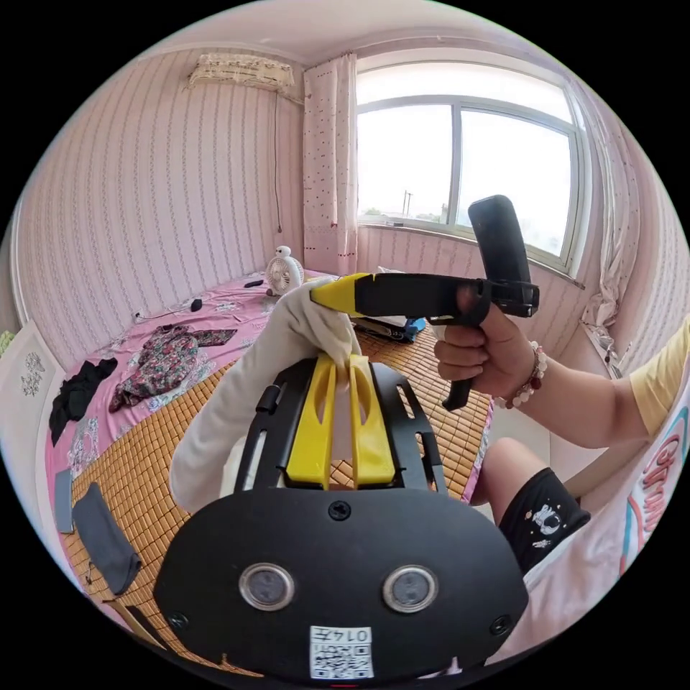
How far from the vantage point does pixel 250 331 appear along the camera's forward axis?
806 millimetres

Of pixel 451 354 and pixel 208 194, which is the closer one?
pixel 451 354

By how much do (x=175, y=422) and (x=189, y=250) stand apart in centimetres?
133.5

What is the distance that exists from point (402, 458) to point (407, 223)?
68.95 inches

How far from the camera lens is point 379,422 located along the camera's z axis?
0.08 metres

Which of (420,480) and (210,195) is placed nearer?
(420,480)

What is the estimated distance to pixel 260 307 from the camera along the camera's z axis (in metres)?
0.99

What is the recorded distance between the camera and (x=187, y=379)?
0.57 metres

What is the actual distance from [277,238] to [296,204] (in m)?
0.41

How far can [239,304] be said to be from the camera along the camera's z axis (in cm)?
103.9

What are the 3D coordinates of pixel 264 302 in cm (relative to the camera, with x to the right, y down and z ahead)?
(-46.8, -26.8, 104.9)

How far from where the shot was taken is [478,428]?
43.5 centimetres

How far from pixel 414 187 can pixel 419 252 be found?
55.0cm

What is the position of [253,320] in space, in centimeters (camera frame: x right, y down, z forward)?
(-45.0, -14.0, 88.4)

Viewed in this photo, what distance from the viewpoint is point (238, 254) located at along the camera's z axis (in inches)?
56.74

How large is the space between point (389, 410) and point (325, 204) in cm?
200.3

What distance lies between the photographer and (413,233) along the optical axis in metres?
1.34

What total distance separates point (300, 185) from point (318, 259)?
79.7 cm

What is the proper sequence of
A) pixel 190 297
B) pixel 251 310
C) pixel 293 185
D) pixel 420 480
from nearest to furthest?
pixel 420 480
pixel 251 310
pixel 190 297
pixel 293 185

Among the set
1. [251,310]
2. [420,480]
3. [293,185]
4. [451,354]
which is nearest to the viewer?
[420,480]

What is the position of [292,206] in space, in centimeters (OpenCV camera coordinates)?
(-54.4, -138.5, 162.0)

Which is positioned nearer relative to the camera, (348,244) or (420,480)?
(420,480)

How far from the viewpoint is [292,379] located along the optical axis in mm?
96
